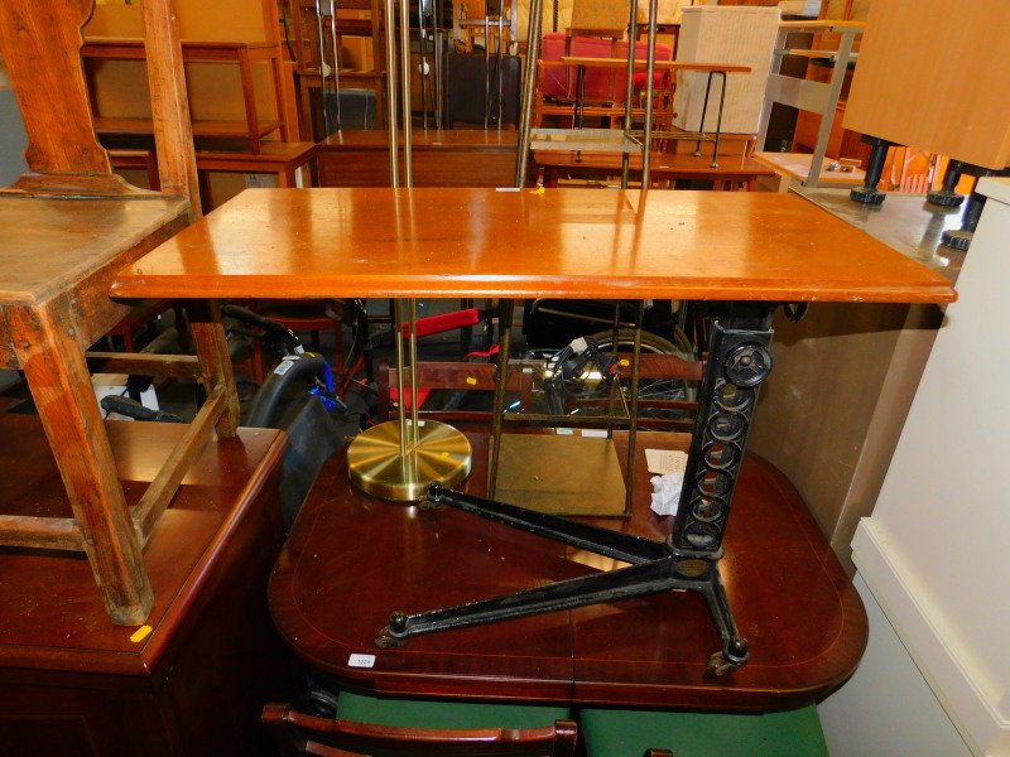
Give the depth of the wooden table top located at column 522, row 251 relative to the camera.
Around 77.3 centimeters
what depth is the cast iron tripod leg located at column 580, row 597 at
Around 93.3 centimeters
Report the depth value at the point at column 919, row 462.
Around 92.5 centimeters
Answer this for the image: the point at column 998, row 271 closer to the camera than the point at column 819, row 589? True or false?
True
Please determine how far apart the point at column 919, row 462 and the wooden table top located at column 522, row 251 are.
Around 51.7 centimeters
